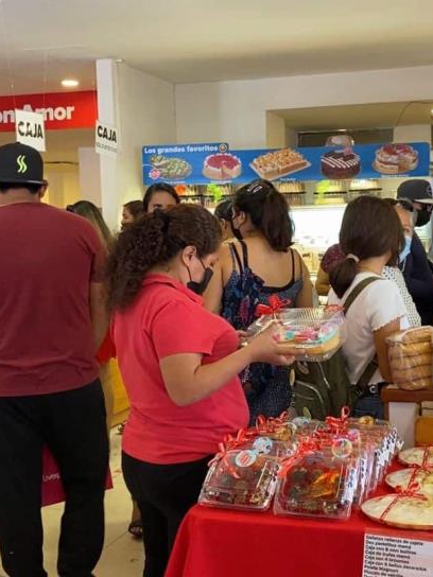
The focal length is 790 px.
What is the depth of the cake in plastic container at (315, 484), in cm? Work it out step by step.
Edges: (277, 488), (355, 488)
Real size ≈ 19.3 cm
Apparent size = 355 − 277 = 78 px
Distance = focal length × real size / apparent size = 790 × 19.3 / 78 = 195.5 cm
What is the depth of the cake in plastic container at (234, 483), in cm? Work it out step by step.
Edges: (203, 482), (278, 482)
Real size ≈ 18.7 cm
Apparent size = 278 − 203 = 75 px
Distance = focal length × real size / apparent size = 790 × 18.7 / 75 = 197.0 cm
